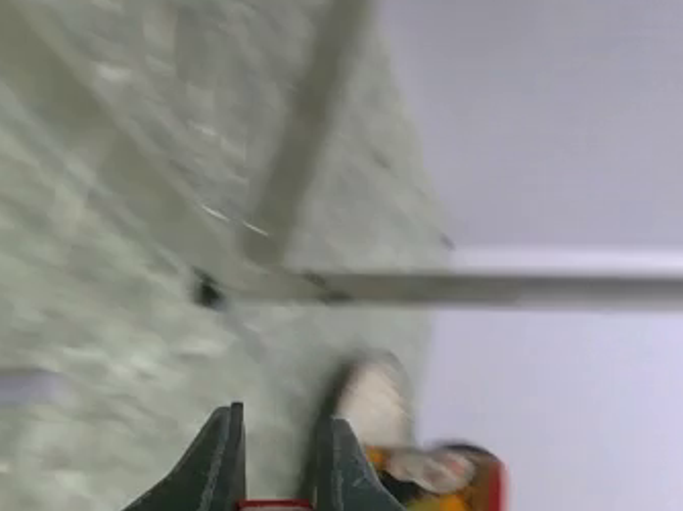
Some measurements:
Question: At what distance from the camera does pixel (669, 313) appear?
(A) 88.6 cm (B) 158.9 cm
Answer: (A)

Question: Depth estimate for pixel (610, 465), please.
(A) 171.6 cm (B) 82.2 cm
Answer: (B)

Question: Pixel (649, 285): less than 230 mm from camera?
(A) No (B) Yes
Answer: (A)

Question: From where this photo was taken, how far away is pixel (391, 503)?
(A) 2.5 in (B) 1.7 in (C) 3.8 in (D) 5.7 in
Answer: (C)

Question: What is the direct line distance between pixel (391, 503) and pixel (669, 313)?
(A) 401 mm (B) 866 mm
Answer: (B)

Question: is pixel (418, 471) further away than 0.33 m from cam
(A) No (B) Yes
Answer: (B)

